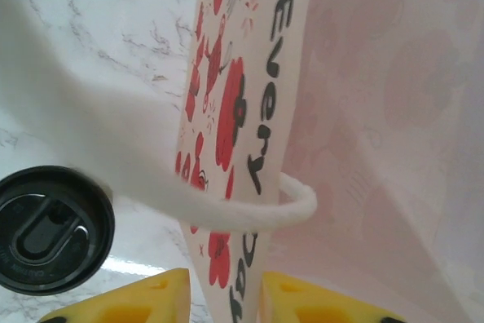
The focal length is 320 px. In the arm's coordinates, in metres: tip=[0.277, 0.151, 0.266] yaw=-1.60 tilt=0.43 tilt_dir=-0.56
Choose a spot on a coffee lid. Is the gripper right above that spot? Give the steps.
Coffee lid: at (42, 227)
Going straight down, the gripper lands at: (173, 180)
Offset right in the image ≈ -0.090 m
Offset up in the image ≈ -0.013 m
Image right, in the arm's axes = (cos(yaw), sin(yaw)) = (cos(-1.60), sin(-1.60)) = (-0.029, -1.000)
Image up, in the arm's axes = (-sin(yaw), cos(yaw)) = (1.000, -0.029)
Move = offset right * image right + offset up * image up = -0.090 * (-0.029, -1.000) + (-0.013) * (1.000, -0.029) = (-0.010, 0.090) m
Target = tip + move = (0.277, 0.151) + (-0.010, 0.090) = (0.267, 0.241) m
Distance to move = sqrt((-0.010)^2 + 0.090^2) = 0.091 m
Lined up (within 0.02 m)? 0.091 >= 0.02, so no
